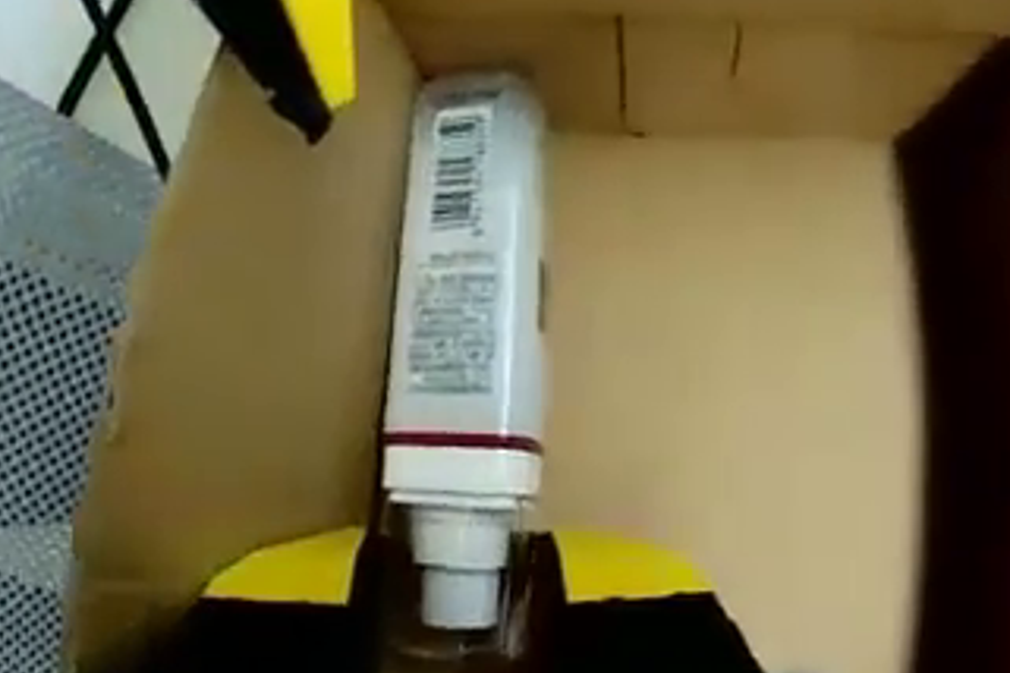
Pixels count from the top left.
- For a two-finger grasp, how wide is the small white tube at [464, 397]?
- 2.8 cm
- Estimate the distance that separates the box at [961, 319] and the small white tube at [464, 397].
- 11.6 cm
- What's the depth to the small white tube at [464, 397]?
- 12.0 cm
